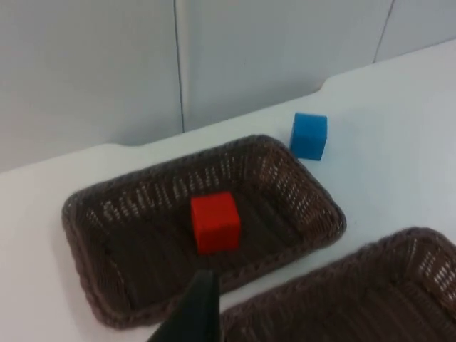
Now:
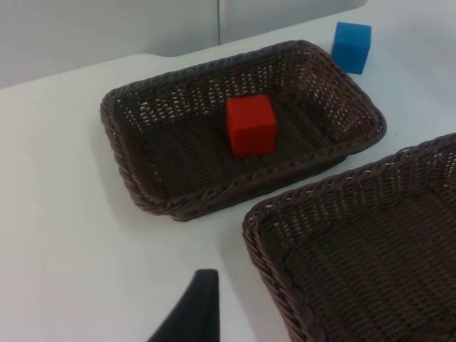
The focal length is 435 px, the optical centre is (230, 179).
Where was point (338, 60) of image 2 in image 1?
[297, 149]
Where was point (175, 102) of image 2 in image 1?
[139, 199]
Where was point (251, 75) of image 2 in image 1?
[214, 169]
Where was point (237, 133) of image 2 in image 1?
[202, 234]
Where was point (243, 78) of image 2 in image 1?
[206, 172]
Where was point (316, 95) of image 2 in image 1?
[278, 186]
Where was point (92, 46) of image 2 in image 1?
[56, 141]
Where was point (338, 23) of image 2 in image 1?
[296, 115]
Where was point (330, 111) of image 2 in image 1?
[293, 203]
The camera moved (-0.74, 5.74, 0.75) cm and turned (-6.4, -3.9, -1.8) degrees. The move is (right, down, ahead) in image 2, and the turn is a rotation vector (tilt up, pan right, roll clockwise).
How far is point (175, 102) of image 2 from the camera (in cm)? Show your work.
Match in image 1: (139, 199)
Lens distortion: small
With the camera's turn undone = (139, 199) rotated by (6.4, 3.9, 1.8) degrees = (170, 148)
Disparity in y = 148 - 102 = 46 px
Pixels from centre = 148 - 179 = -31 px
Depth = (focal length * move down - pixels from centre * move ahead) / disparity = (435 * 5.74 - (-31) * 0.75) / 46 = (2496.9 - (-23.25)) / 46 = 2520.15 / 46 = 54.8 cm
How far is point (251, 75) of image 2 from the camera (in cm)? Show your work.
Match in image 1: (214, 169)
Lens distortion: small
With the camera's turn undone = (214, 169) rotated by (6.4, 3.9, 1.8) degrees = (245, 120)
Disparity in y = 120 - 75 = 45 px
Pixels from centre = 120 - 179 = -59 px
Depth = (focal length * move down - pixels from centre * move ahead) / disparity = (435 * 5.74 - (-59) * 0.75) / 45 = (2496.9 - (-44.25)) / 45 = 2541.15 / 45 = 56.5 cm
